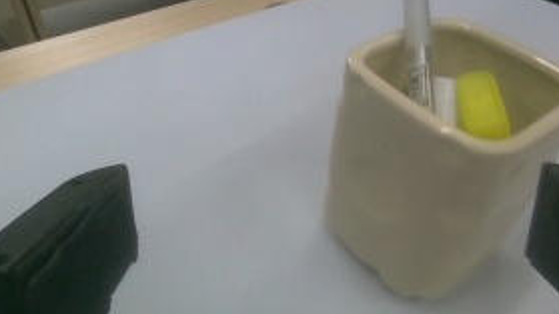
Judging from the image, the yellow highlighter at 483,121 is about 2.5 cm long.
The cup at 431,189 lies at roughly 16.2 cm from the camera.
